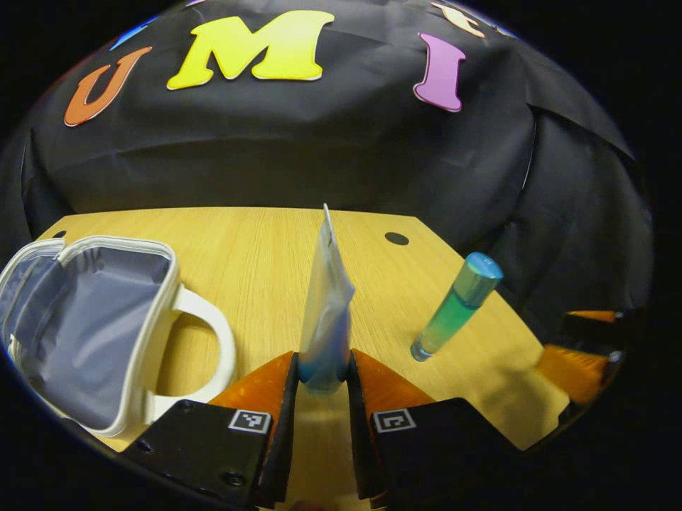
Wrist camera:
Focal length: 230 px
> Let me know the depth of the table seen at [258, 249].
342 millimetres
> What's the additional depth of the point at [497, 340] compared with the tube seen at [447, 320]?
75 millimetres
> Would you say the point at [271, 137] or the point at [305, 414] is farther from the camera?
the point at [271, 137]
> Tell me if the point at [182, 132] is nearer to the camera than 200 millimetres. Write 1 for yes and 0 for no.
0
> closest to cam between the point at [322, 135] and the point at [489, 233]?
the point at [322, 135]
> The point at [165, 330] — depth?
143 millimetres
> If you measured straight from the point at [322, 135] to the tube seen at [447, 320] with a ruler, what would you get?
432 millimetres
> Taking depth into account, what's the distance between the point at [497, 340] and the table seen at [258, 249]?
395 millimetres
